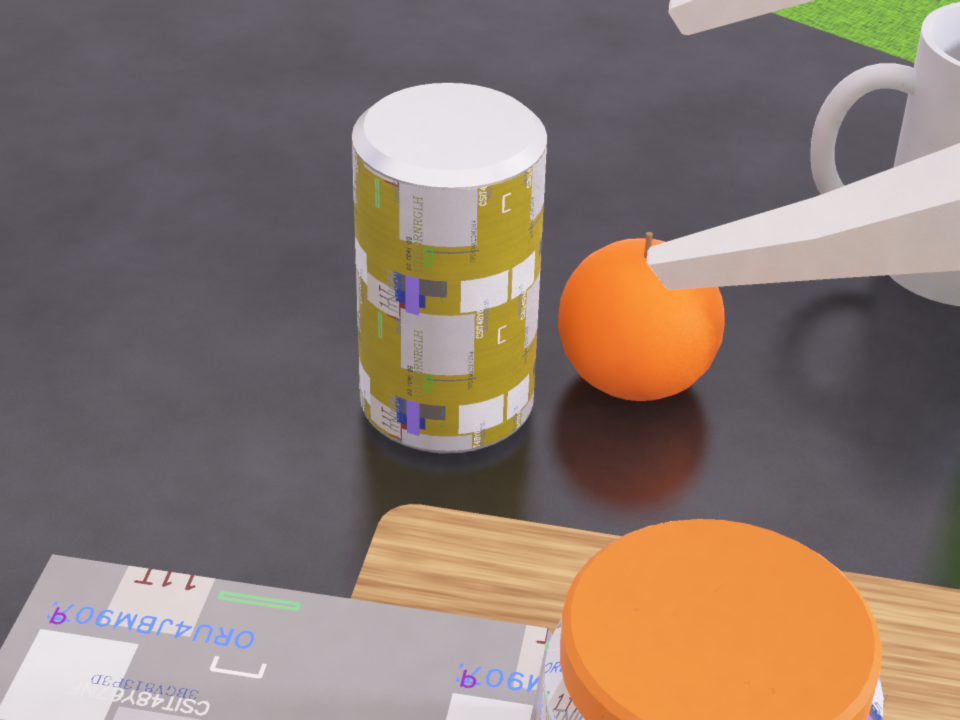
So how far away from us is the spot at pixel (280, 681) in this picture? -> About 49.6 centimetres
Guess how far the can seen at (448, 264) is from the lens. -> About 55.7 centimetres
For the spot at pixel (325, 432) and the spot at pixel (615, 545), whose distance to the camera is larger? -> The spot at pixel (325, 432)
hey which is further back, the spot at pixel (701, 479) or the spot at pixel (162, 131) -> The spot at pixel (162, 131)
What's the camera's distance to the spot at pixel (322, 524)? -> About 58.3 centimetres
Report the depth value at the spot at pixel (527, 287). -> About 58.2 centimetres
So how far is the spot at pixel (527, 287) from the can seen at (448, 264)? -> About 3.7 centimetres
